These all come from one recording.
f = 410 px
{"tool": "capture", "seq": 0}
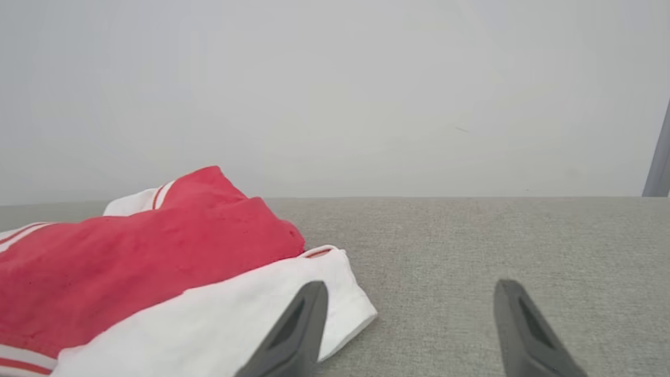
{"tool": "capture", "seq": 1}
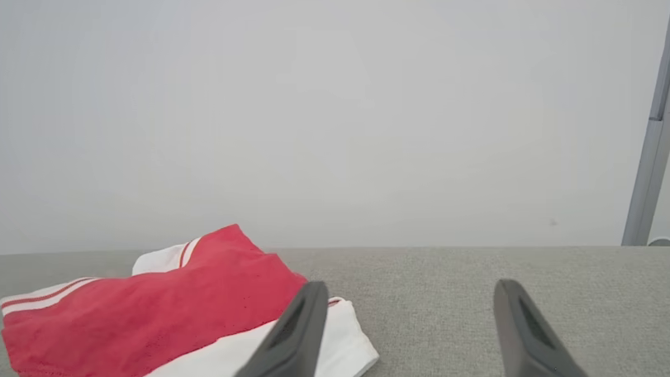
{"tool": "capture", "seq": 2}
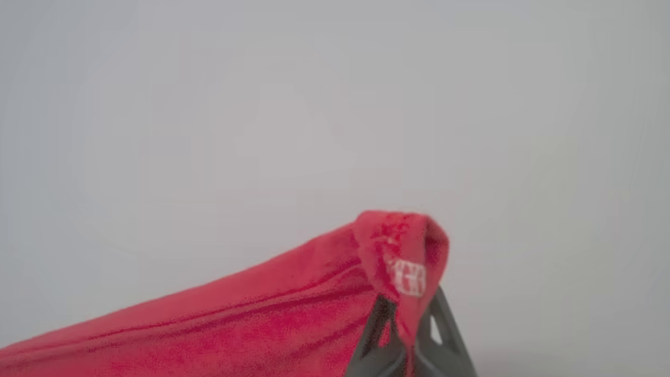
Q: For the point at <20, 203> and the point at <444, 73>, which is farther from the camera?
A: the point at <20, 203>
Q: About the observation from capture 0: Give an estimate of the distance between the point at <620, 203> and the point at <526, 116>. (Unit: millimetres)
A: ~190 mm
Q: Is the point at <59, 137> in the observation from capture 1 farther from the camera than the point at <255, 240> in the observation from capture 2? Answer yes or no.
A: yes
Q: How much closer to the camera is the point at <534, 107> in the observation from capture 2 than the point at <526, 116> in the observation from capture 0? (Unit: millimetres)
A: 230 mm
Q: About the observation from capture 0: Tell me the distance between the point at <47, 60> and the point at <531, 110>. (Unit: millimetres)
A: ~600 mm
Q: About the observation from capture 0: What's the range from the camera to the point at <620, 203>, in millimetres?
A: ~313 mm
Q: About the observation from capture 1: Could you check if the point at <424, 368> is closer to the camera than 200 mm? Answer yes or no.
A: no
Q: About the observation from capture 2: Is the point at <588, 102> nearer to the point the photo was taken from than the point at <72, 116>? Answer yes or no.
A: yes
